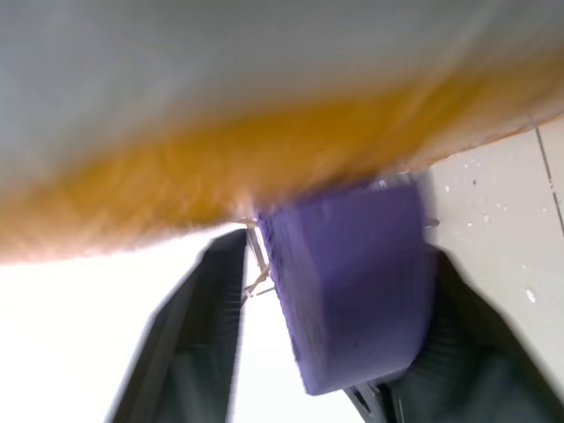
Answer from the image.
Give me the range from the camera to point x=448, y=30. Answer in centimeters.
approx. 6.1 centimeters
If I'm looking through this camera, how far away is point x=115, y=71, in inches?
approx. 2.3 inches
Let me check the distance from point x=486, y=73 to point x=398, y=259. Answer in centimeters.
approx. 4.2 centimeters
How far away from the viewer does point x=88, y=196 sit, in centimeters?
approx. 7.9 centimeters
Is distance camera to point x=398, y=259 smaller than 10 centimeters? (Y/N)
Y
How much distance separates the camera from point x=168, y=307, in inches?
approx. 3.0 inches
